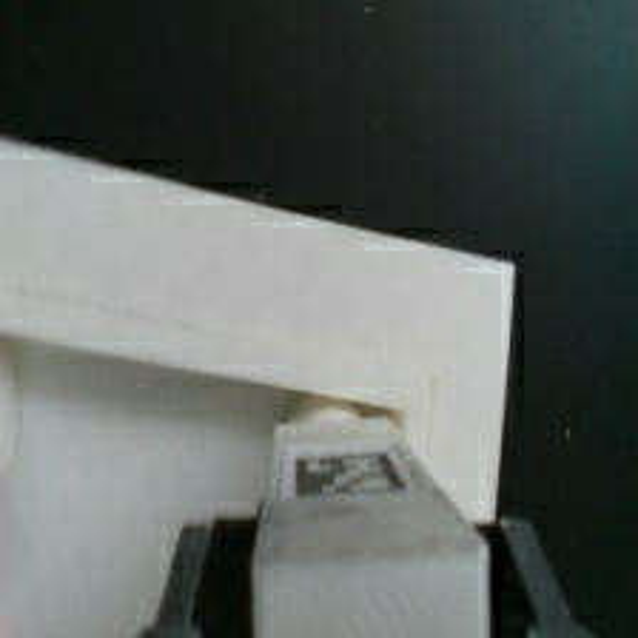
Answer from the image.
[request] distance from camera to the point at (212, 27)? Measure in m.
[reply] Roughly 0.143m.
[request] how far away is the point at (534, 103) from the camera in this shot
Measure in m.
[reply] The camera is 0.152m from the point at (534, 103).
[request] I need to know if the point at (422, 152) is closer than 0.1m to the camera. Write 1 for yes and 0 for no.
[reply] 0
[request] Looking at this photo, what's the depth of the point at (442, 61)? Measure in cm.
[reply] I'd estimate 14.9cm.
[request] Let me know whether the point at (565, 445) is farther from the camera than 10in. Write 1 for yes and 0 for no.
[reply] 0
